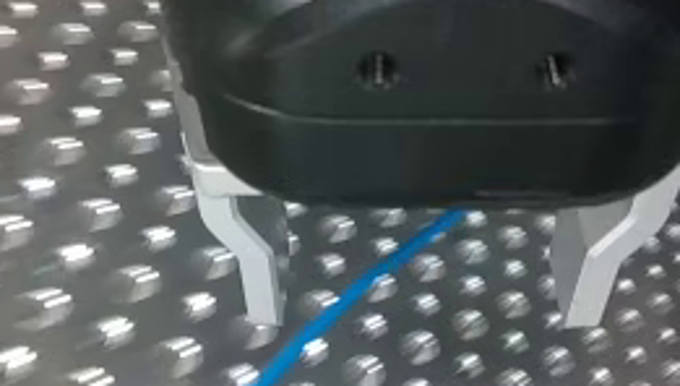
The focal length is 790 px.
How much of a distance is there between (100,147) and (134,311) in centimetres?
4.8

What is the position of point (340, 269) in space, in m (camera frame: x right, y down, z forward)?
(0.000, 0.020, 0.203)

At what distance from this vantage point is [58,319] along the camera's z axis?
159 mm

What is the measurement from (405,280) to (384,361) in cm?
2.9

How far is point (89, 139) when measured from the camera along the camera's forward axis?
0.197 metres

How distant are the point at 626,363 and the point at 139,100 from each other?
0.513 ft

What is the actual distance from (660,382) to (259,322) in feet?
0.413

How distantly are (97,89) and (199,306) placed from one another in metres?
0.069

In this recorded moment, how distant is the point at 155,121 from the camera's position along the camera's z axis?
0.693 feet

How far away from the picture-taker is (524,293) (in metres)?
0.229

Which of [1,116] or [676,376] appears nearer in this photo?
[1,116]

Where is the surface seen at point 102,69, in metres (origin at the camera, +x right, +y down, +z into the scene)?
(-0.063, -0.032, 0.216)

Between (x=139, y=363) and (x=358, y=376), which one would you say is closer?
(x=139, y=363)

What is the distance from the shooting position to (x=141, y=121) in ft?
0.686

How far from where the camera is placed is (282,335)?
0.181 metres

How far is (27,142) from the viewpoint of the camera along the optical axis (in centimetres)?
18.8

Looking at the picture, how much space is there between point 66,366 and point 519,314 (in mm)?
125

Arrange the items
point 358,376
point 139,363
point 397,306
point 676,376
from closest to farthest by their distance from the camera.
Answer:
point 139,363 < point 358,376 < point 397,306 < point 676,376

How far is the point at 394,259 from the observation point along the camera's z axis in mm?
213

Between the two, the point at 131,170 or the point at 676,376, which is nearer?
the point at 131,170

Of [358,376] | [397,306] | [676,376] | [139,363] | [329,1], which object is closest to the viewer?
[329,1]

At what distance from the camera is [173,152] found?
206 millimetres

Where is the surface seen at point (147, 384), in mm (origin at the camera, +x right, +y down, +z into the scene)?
(-39, 38, 157)
